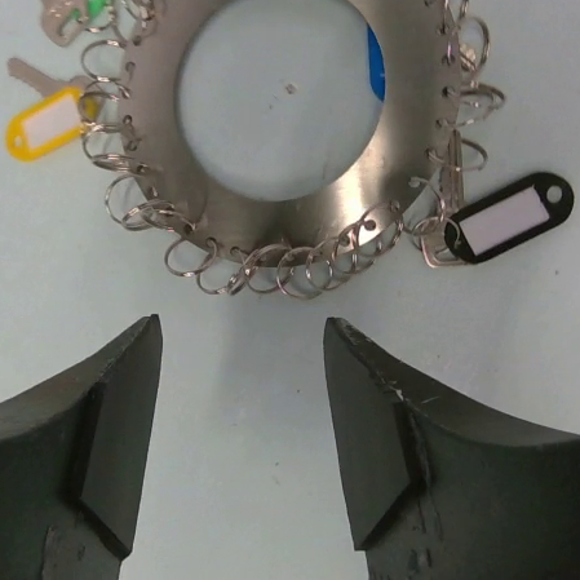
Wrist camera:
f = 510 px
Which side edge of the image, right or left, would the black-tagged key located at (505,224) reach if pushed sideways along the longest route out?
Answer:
left
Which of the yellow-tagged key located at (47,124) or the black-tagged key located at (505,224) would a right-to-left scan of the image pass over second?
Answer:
the yellow-tagged key
